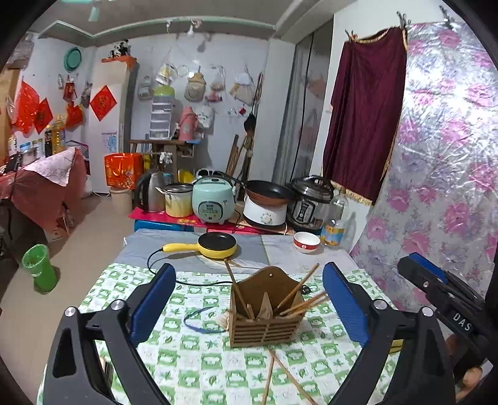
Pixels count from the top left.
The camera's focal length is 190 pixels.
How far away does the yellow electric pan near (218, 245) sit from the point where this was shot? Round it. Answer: 71 cm
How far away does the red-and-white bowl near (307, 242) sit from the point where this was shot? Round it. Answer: 78 cm
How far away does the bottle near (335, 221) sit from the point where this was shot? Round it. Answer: 83 cm
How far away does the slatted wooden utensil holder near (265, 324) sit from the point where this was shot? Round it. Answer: 33 cm
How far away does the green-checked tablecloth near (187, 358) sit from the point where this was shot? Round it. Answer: 30 cm
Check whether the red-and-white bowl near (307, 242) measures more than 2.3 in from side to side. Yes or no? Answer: yes
